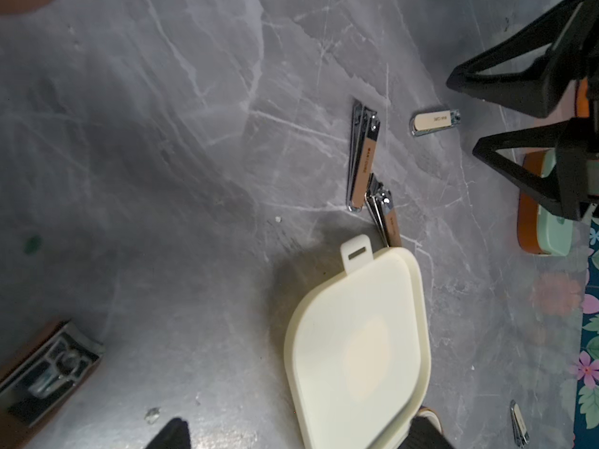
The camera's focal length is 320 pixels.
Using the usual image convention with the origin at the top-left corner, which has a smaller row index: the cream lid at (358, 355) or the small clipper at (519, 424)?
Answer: the cream lid
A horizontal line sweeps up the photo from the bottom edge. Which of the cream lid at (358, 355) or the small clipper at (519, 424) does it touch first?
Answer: the small clipper
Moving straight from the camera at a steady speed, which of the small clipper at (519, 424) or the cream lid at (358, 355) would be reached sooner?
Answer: the cream lid
